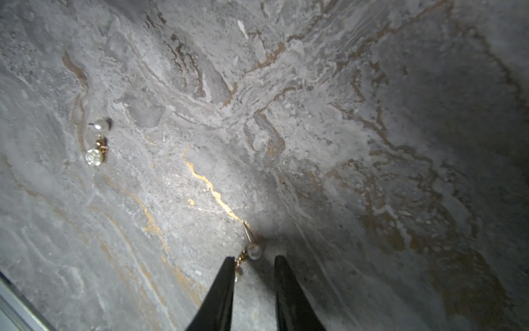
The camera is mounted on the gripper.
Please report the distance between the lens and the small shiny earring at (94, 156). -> About 12.3cm.
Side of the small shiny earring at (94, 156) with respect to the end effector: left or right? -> left
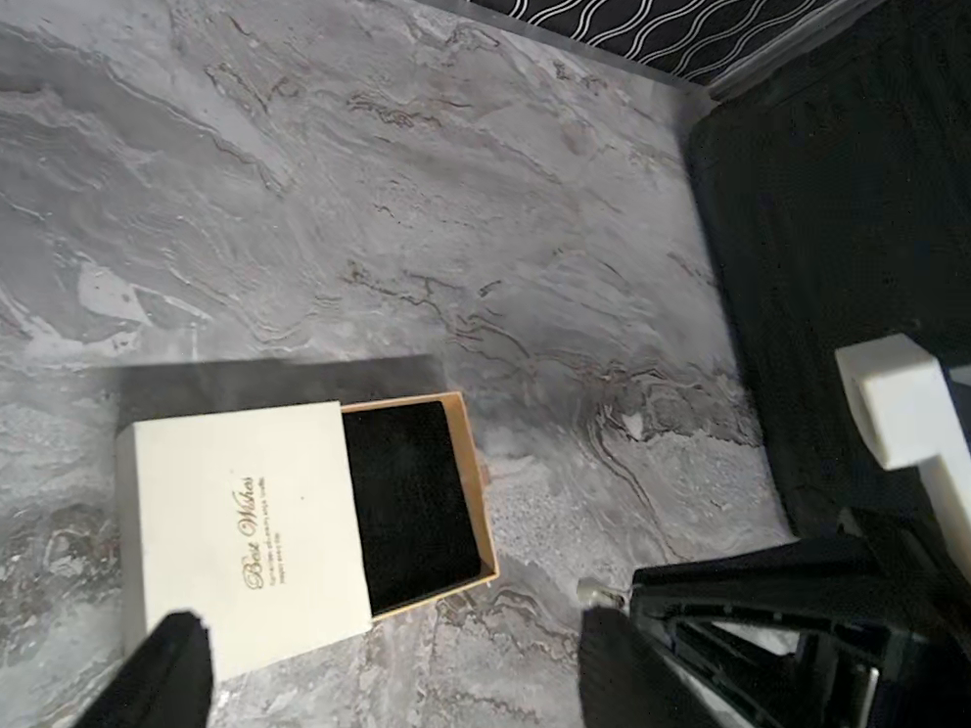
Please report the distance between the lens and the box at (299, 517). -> About 27.6cm.
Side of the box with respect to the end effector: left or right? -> left
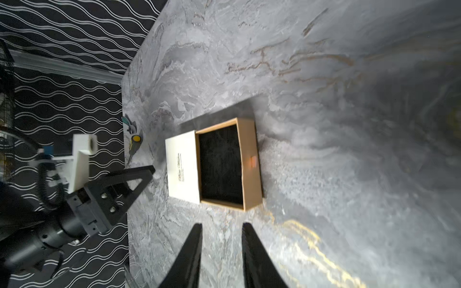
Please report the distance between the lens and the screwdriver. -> About 46.6cm.
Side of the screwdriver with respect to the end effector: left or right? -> left
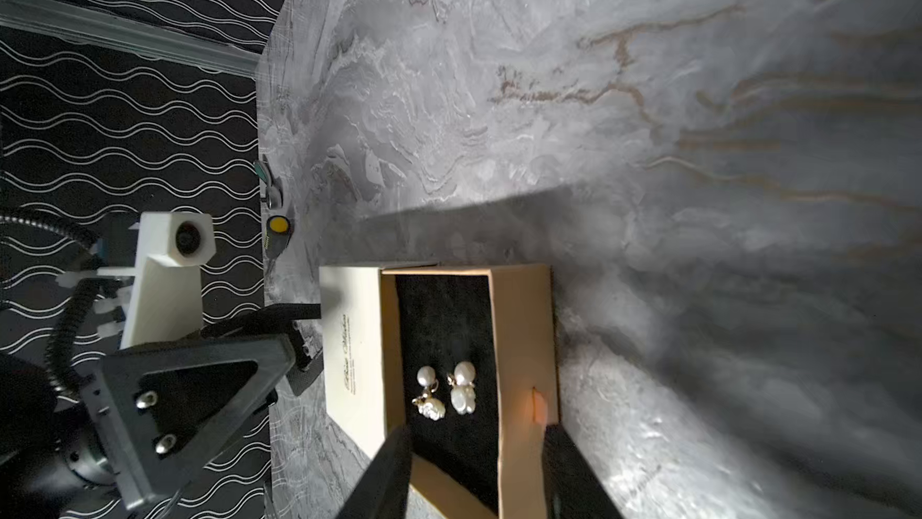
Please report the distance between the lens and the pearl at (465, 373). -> About 13.5cm.
